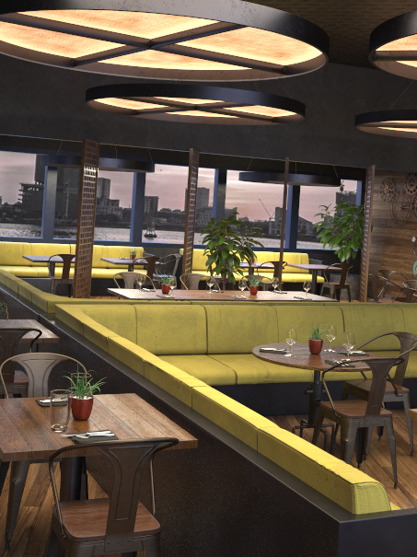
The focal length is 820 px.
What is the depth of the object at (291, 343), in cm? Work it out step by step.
Opposite edges: (291, 327), (289, 356)
Real span ~ 21.8 cm
Span in pixels = sqrt((291 - 289)**2 + (356 - 327)**2) = 29 px
Depth = focal length * real span / span in pixels = 820 * 21.8 / 29 = 616.4 cm
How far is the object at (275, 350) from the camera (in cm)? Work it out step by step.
Opposite edges: (258, 349), (288, 351)
Real span ~ 22.9 cm
Span in pixels = sqrt((288 - 258)**2 + (351 - 349)**2) = 30 px
Depth = focal length * real span / span in pixels = 820 * 22.9 / 30 = 625.9 cm
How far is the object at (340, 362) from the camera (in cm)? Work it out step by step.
Opposite edges: (324, 359), (353, 362)
Real span ~ 21.3 cm
Span in pixels = sqrt((353 - 324)**2 + (362 - 359)**2) = 29 px
Depth = focal length * real span / span in pixels = 820 * 21.3 / 29 = 602.3 cm
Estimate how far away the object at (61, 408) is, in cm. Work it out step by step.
Opposite edges: (59, 389), (60, 432)
Real span ~ 20.1 cm
Span in pixels = sqrt((60 - 59)**2 + (432 - 389)**2) = 43 px
Depth = focal length * real span / span in pixels = 820 * 20.1 / 43 = 383.3 cm
